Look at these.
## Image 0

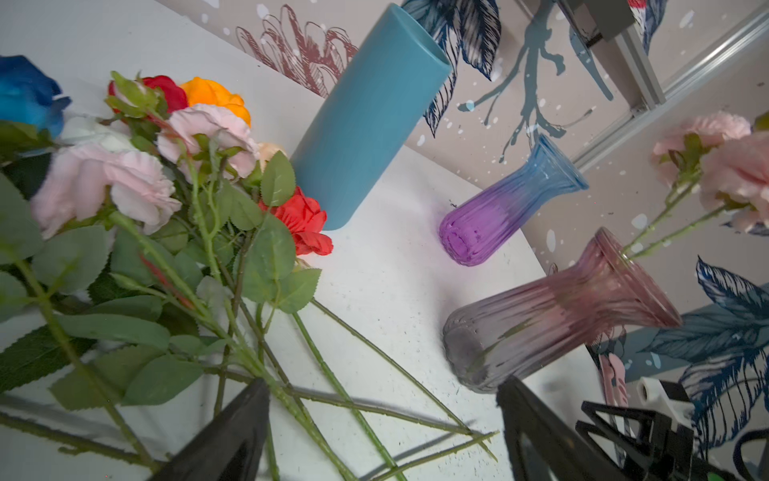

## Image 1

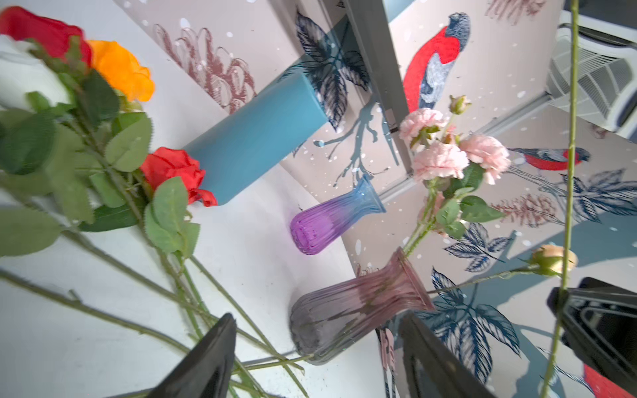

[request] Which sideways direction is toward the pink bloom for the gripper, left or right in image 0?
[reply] left
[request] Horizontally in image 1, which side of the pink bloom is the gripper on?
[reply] left
